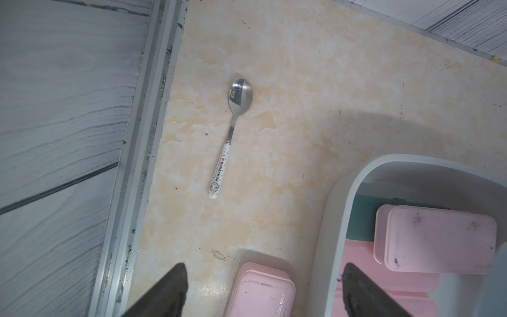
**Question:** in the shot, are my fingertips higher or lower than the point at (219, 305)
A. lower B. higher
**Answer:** B

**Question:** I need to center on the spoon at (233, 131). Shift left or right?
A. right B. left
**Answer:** B

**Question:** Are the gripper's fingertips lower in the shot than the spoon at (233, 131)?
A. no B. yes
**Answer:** B

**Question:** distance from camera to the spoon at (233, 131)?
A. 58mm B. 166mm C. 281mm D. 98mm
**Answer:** C

